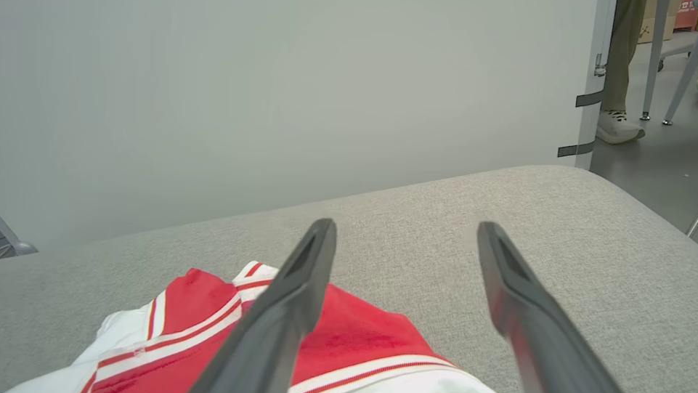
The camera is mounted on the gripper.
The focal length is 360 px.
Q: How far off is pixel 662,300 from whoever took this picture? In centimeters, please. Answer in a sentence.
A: The distance from the camera to pixel 662,300 is 24.2 cm.
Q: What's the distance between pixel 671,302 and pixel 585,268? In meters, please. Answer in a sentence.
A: The segment joining pixel 671,302 and pixel 585,268 has a length of 0.064 m.
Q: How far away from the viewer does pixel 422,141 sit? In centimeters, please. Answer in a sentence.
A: From where the picture was taken, pixel 422,141 is about 63.4 cm away.
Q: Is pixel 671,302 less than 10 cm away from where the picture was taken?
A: No.
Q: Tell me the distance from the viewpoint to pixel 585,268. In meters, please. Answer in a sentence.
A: Pixel 585,268 sits 0.283 m from the camera.
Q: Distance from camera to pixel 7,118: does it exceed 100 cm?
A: No.
